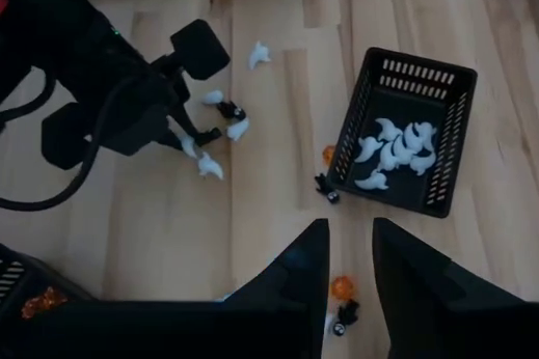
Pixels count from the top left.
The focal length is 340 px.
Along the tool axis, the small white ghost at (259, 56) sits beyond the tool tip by 34.0 centimetres.
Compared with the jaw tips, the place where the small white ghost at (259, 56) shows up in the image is higher.
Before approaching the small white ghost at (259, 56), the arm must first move 8.1 centimetres to the left and 4.3 centimetres up.
